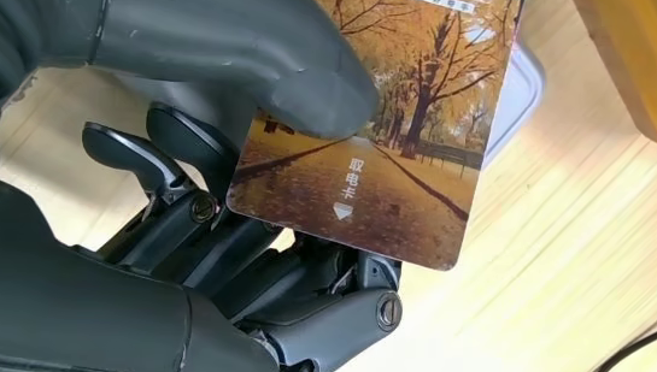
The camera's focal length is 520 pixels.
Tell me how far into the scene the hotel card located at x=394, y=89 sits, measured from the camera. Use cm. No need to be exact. 13 centimeters
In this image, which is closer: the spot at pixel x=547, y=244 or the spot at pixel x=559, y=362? the spot at pixel x=547, y=244
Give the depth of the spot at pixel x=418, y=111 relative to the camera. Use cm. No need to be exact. 13 centimeters
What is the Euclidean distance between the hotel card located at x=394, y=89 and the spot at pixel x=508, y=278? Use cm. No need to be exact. 18 centimeters
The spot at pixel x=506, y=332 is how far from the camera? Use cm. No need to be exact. 29 centimeters
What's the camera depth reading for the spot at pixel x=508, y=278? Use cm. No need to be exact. 27 centimeters
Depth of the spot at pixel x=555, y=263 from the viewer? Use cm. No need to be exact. 28 centimeters
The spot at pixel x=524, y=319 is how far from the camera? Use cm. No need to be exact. 29 centimeters
